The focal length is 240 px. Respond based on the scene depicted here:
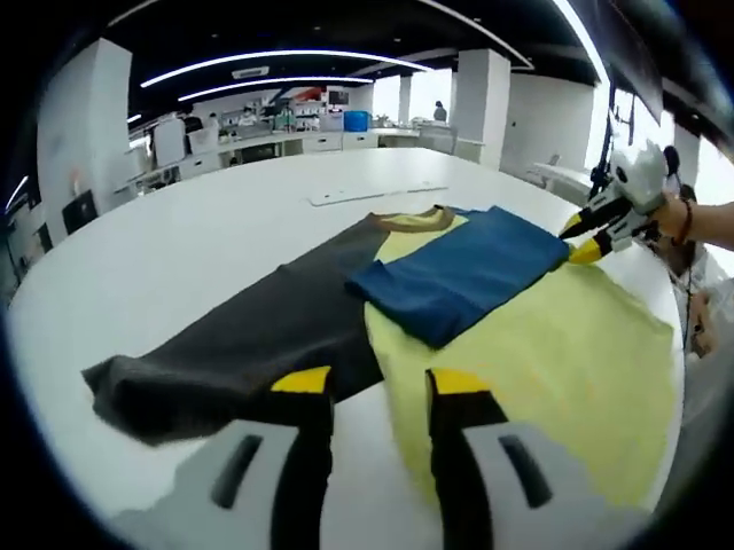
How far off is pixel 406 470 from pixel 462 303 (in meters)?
0.133

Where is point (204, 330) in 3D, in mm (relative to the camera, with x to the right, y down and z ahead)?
(-136, 48, 152)

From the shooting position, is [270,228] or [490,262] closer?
[490,262]

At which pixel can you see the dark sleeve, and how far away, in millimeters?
(229,361), 132 millimeters

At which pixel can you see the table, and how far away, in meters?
(172, 246), 0.259 meters

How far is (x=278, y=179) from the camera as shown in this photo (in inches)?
20.64

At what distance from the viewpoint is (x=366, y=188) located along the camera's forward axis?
1.481ft

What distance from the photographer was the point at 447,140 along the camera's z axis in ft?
7.607

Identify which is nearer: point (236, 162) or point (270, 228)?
point (270, 228)

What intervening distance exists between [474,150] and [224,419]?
12.786 feet

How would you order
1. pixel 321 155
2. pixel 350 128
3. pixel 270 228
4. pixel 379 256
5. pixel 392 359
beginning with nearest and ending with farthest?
1. pixel 392 359
2. pixel 379 256
3. pixel 270 228
4. pixel 321 155
5. pixel 350 128

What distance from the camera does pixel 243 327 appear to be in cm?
15.9

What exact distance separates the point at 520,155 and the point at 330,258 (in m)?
5.115

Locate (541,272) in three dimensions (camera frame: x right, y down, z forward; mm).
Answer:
(185, 2, 228)

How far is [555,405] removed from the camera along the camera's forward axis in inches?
4.33

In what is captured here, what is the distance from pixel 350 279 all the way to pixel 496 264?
6.06 inches

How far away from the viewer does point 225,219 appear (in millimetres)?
332

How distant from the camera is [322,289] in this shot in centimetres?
20.1

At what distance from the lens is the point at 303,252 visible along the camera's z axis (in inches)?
9.94
